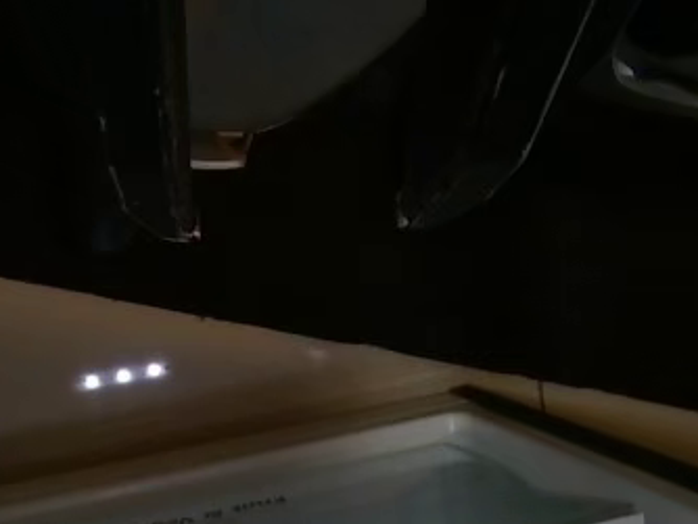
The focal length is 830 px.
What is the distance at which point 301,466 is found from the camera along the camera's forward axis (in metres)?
0.59

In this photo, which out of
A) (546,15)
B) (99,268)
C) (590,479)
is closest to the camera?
(546,15)

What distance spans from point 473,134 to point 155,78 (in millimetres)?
32

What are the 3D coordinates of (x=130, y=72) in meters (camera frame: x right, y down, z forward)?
(-0.019, -0.017, 0.073)

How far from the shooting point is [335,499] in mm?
554

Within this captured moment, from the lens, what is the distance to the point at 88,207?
2.039 ft

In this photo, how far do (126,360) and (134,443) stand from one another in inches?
2.68

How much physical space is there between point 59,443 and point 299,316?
21.8cm

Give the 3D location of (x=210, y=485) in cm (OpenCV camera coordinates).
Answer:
(-9.8, 15.8, 56.9)

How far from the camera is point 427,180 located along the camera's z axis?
9.7cm

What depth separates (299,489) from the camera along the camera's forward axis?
22.78 inches

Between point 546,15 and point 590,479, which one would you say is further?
point 590,479

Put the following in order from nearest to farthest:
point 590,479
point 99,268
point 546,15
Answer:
point 546,15
point 590,479
point 99,268

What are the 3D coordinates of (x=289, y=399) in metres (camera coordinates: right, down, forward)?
(-0.050, 0.114, 0.673)

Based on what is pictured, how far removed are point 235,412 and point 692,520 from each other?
1.180 feet

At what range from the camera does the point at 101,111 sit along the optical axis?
7.7cm

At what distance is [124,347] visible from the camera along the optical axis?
2.079 ft

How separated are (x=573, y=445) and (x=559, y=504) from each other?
5.7 centimetres

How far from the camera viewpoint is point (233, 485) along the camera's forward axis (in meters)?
0.57

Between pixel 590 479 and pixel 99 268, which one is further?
pixel 99 268

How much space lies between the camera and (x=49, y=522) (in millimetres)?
534
